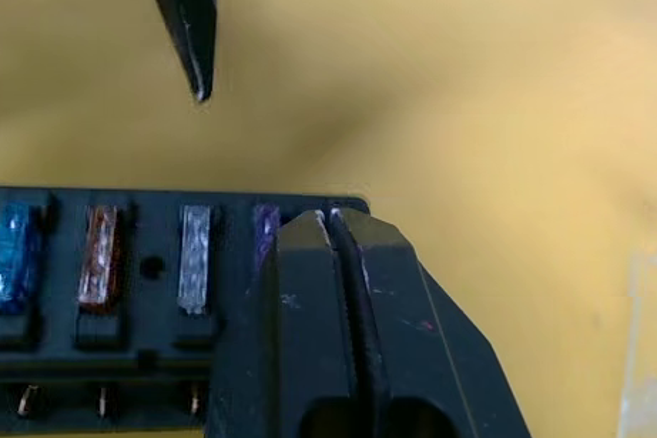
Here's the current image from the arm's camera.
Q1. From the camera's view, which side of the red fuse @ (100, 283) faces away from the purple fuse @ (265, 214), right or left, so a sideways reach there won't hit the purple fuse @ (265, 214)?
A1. Left.

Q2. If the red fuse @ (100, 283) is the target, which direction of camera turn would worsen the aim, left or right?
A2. Right.

